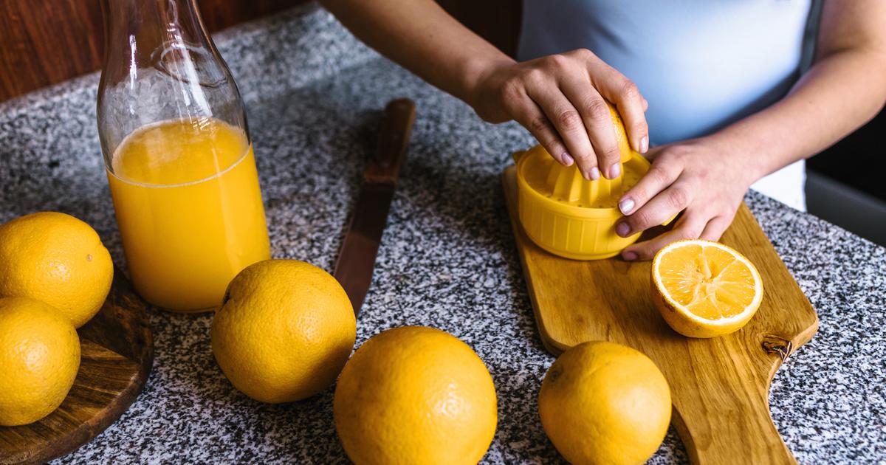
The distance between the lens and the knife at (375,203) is 80 cm.
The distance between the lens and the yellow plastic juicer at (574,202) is 71 cm.
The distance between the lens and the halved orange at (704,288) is 65 cm.
